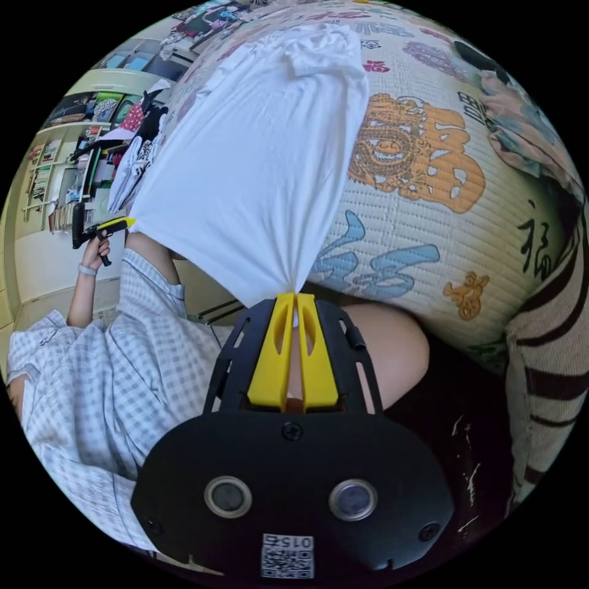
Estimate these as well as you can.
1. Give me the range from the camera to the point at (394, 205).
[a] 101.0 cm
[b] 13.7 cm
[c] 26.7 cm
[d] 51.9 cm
b
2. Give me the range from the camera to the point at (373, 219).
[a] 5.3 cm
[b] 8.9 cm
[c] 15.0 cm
c
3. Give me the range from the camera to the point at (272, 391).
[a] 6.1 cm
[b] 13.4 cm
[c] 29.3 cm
a
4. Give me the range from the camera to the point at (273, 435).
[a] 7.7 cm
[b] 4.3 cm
b
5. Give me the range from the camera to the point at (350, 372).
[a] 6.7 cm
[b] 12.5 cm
a
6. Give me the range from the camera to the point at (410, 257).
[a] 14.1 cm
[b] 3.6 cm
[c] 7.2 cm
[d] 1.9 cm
a
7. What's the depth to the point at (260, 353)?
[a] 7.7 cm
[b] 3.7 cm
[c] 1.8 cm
a
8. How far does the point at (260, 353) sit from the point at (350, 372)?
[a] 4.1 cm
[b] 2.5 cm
a
